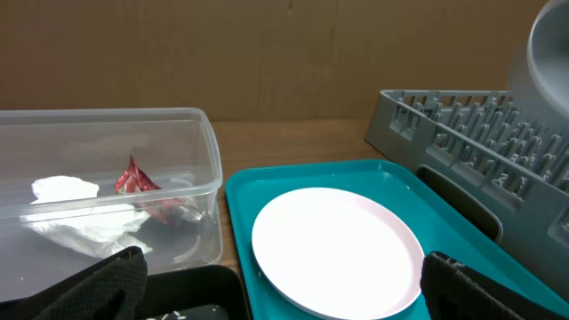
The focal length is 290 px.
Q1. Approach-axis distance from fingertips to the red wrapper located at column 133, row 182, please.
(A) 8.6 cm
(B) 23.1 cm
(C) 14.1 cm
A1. (B) 23.1 cm

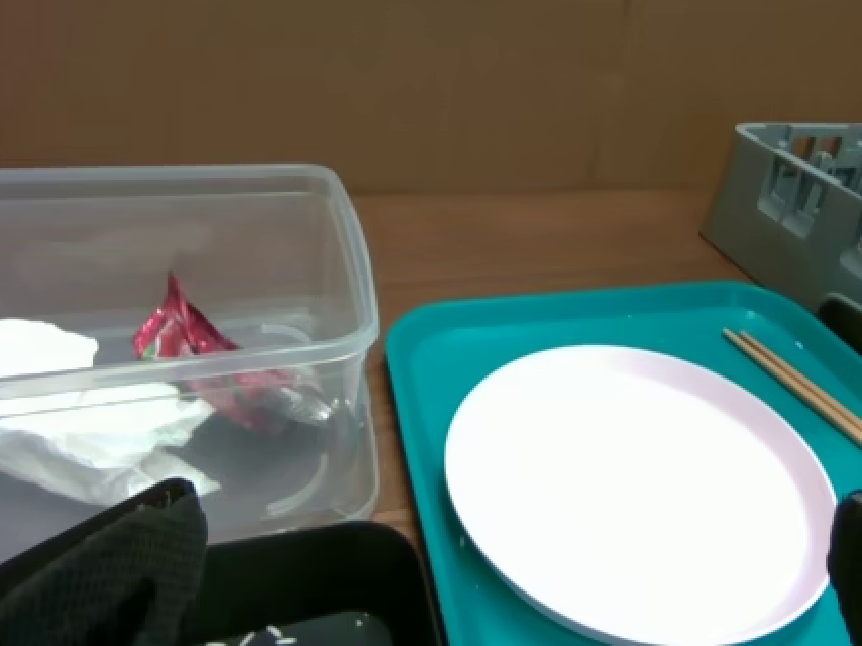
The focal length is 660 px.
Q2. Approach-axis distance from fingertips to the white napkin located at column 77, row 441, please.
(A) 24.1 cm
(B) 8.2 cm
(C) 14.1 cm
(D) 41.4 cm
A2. (C) 14.1 cm

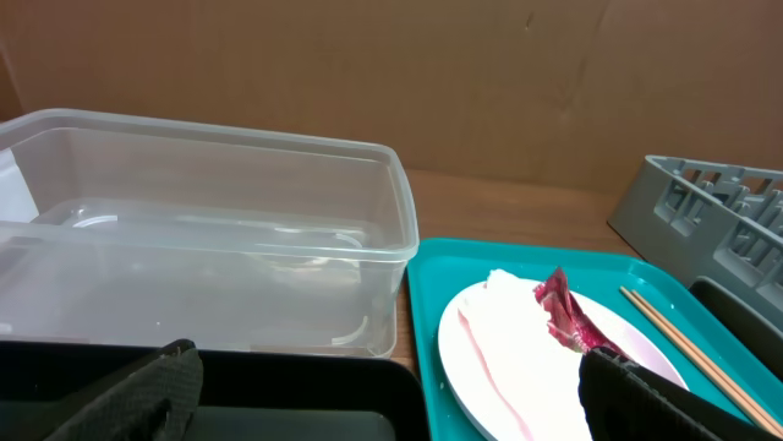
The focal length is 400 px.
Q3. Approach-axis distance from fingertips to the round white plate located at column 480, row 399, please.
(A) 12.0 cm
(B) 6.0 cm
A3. (A) 12.0 cm

